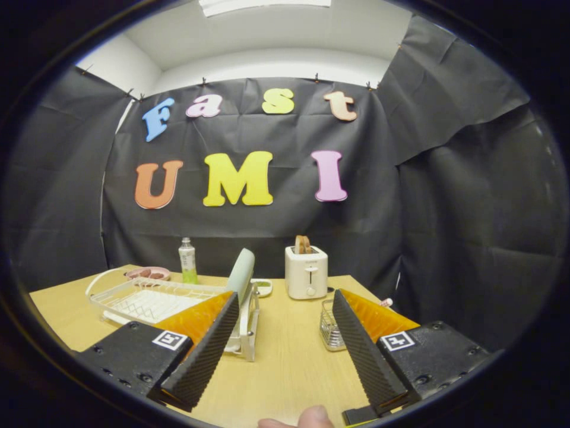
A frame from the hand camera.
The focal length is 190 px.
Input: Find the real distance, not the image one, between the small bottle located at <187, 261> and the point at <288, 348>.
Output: Roughly 485 mm
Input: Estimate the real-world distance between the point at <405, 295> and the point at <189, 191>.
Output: Roughly 1301 mm
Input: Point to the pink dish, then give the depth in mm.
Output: <148, 273>, 643 mm
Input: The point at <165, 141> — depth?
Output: Roughly 882 mm
